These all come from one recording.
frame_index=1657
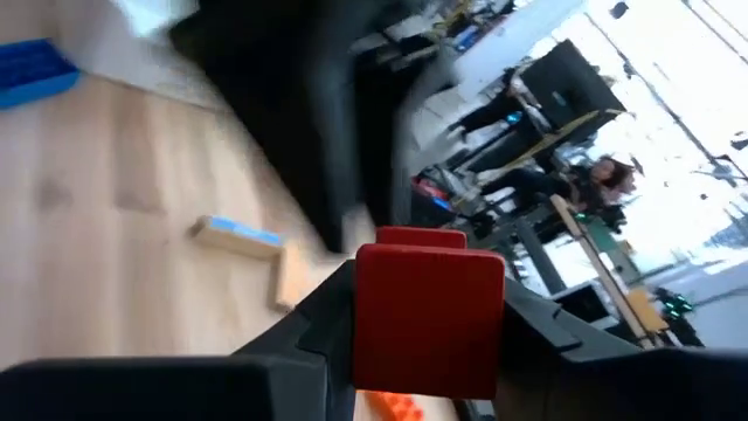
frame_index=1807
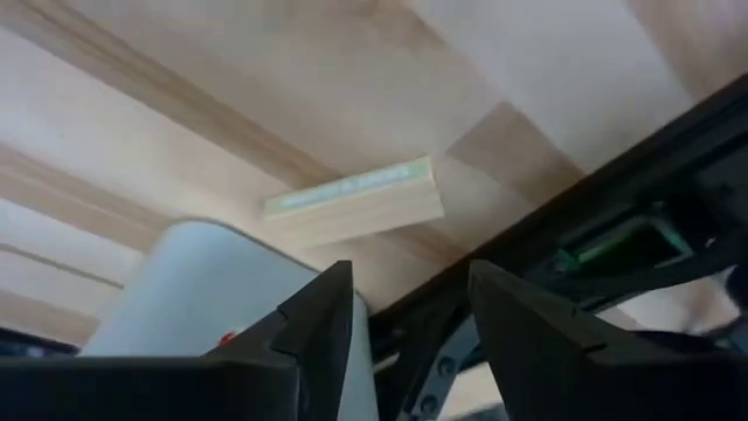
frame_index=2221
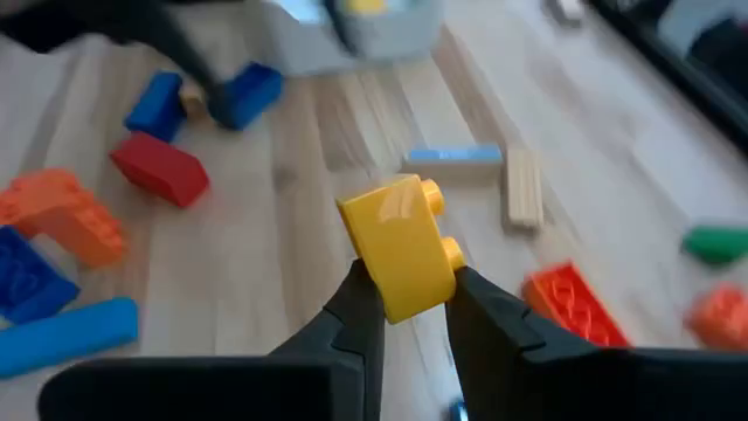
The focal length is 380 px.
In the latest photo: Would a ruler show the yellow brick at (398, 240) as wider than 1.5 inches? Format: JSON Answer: {"value": false}
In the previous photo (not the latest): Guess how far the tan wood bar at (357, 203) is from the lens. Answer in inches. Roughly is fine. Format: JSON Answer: {"value_in": 6}
